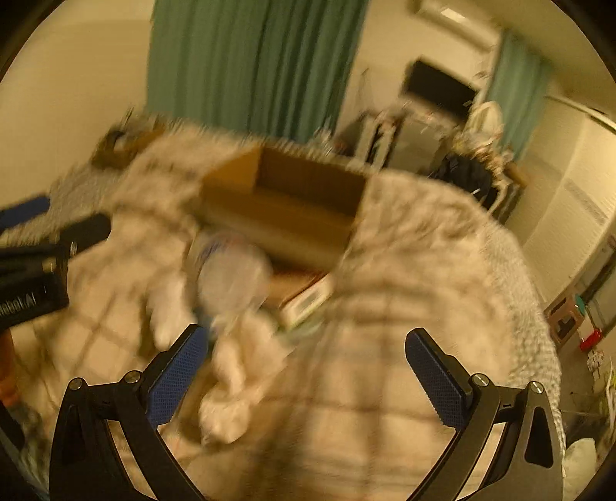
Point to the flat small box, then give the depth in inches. (308, 299), 9.1 inches
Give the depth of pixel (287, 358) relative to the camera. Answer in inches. 7.0 inches
